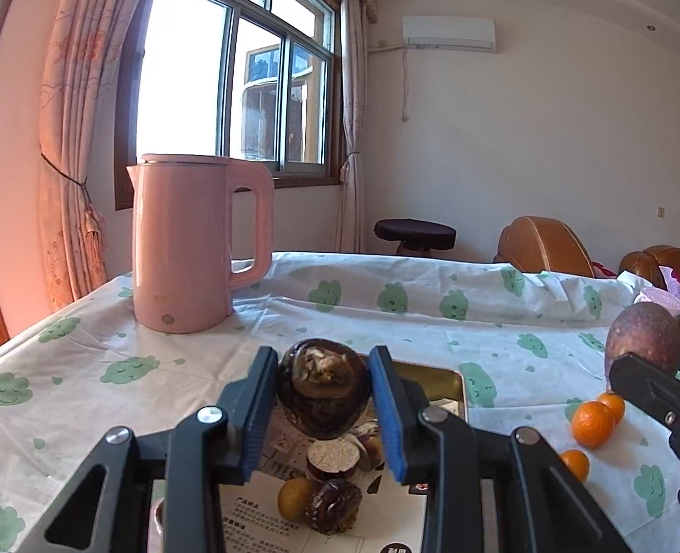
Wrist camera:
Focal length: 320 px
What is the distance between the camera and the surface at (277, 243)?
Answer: 178.8 centimetres
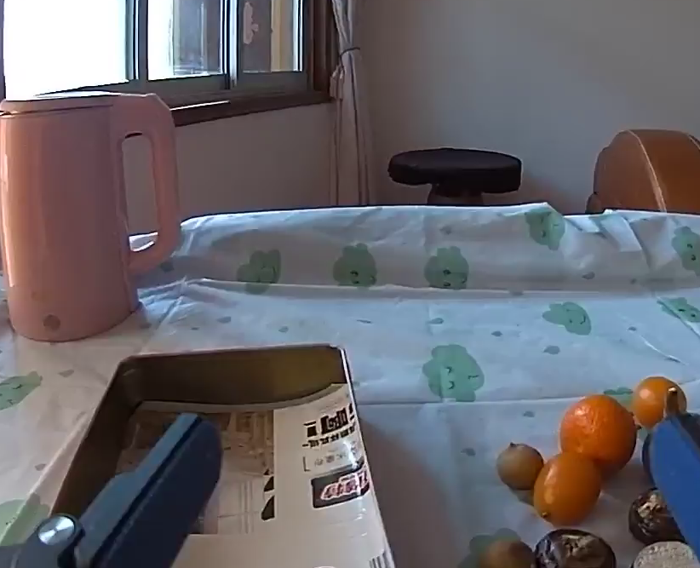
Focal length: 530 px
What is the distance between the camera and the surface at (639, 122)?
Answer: 219.9 centimetres
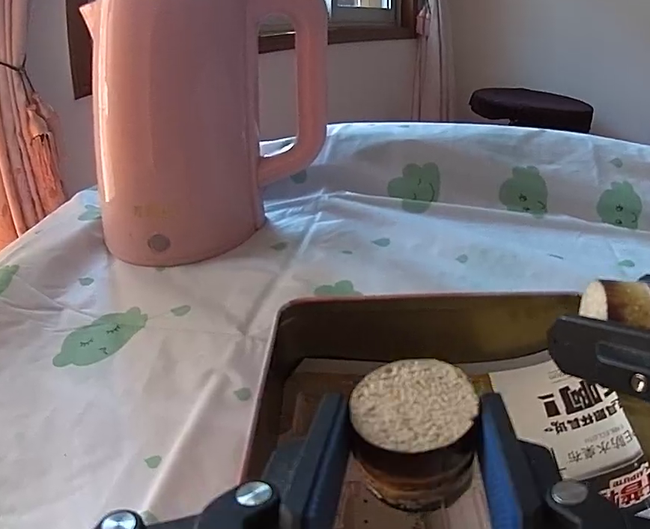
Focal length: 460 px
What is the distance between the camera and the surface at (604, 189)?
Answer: 35.1 centimetres
